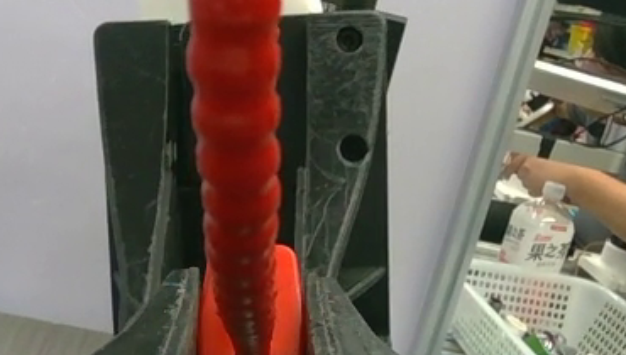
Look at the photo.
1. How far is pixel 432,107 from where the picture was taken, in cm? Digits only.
84.0
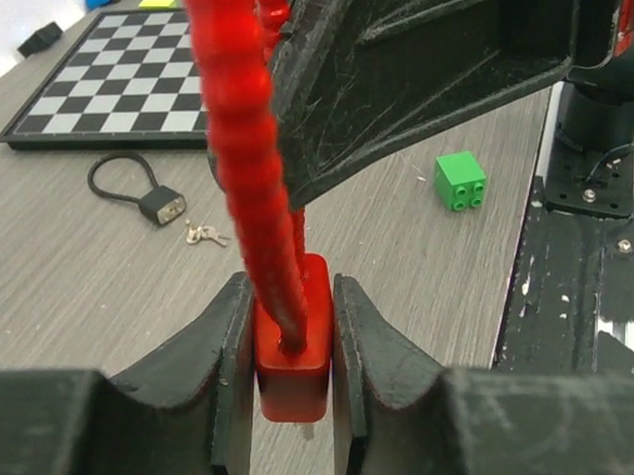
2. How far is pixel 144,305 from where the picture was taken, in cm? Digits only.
44.3
